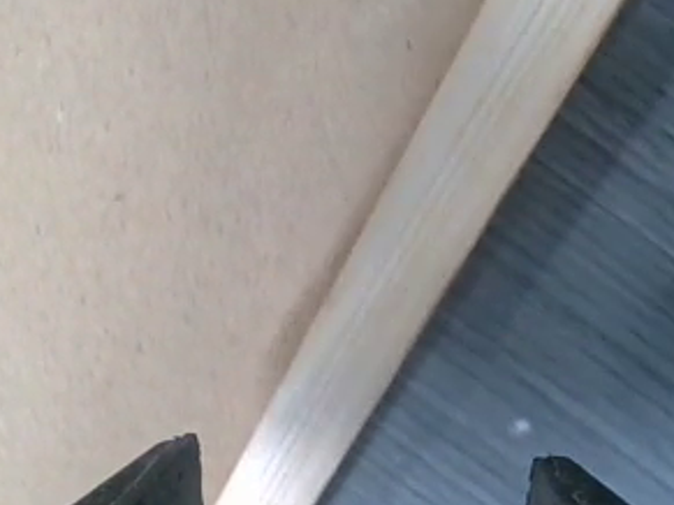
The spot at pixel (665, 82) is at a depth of 142 mm.
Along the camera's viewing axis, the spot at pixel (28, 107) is 172 mm out.
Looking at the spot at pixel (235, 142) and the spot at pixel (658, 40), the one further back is the spot at pixel (235, 142).
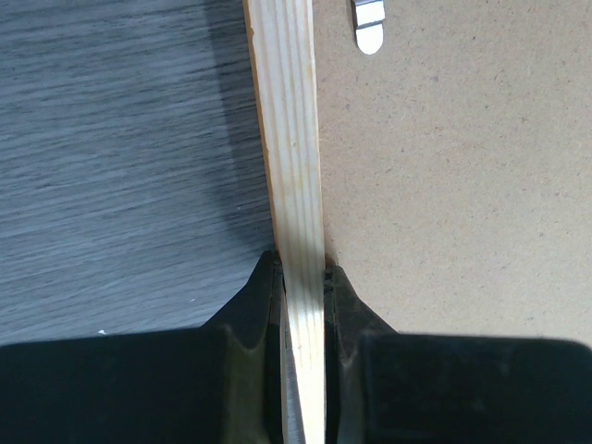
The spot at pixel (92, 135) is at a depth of 115 mm.
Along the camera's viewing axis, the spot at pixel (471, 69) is 122 mm out.
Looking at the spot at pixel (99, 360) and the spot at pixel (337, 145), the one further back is the spot at pixel (337, 145).
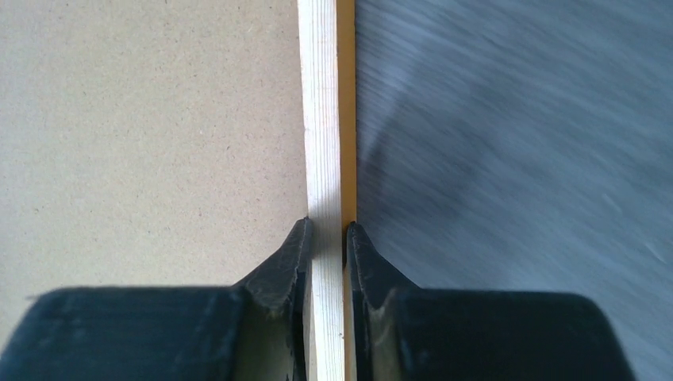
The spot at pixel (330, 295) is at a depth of 163 mm.
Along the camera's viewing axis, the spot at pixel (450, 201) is 137 mm out.
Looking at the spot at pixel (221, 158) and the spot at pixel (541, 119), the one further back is the spot at pixel (221, 158).
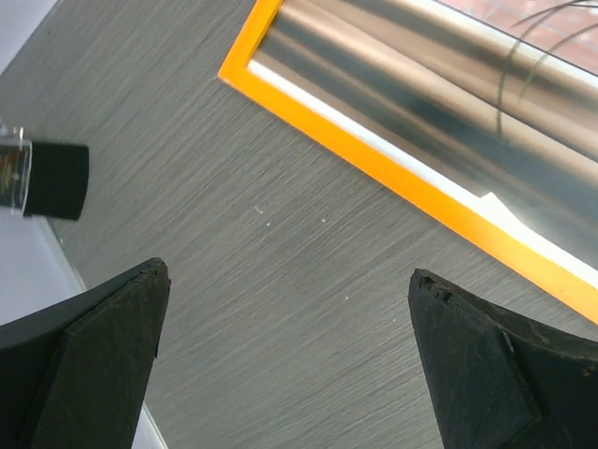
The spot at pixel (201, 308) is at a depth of 422 mm.
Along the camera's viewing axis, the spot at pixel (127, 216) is 458 mm out.
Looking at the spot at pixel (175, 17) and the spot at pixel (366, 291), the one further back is the spot at pixel (175, 17).
